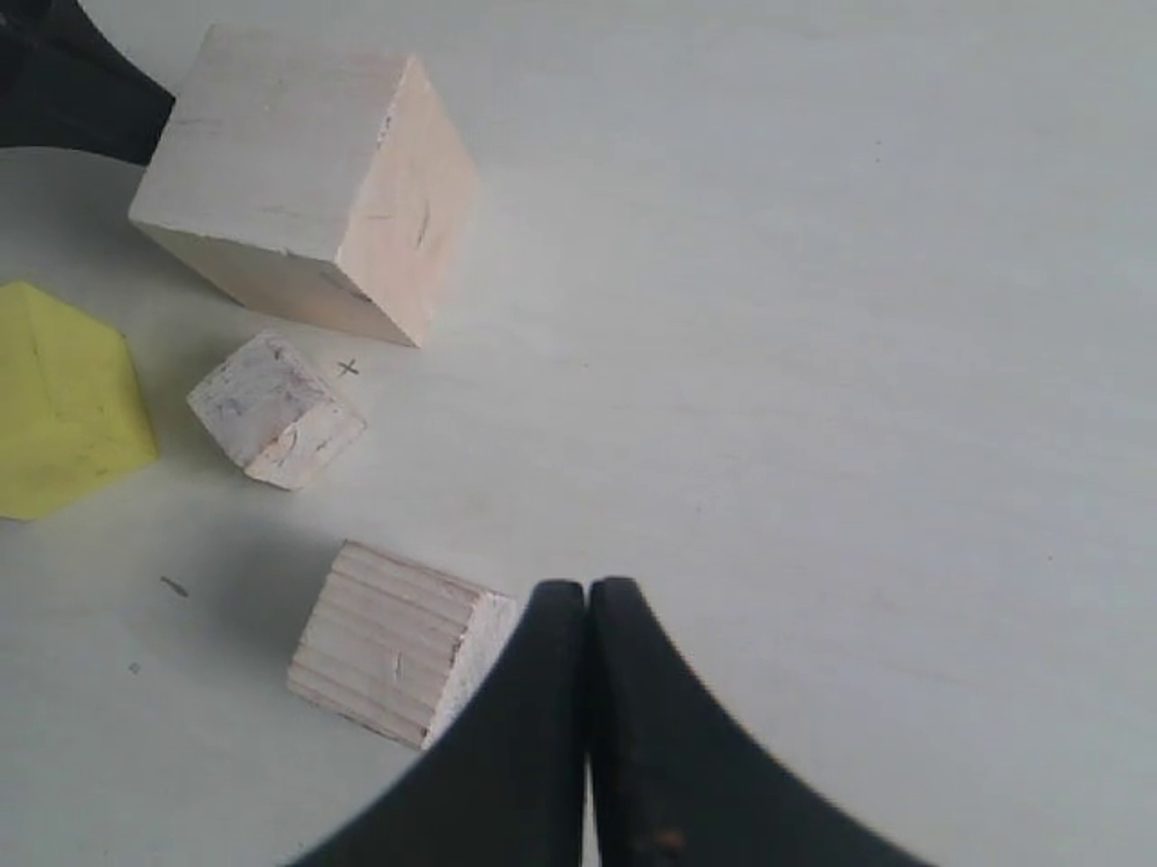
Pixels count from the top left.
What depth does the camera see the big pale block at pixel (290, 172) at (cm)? 29.1
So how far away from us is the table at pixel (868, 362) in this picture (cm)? 32.4
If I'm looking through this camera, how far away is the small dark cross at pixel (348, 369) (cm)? 35.9
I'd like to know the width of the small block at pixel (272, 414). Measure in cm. 5.3
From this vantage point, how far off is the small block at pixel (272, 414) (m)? 0.314
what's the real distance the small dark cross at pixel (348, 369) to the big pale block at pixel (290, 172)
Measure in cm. 9.2
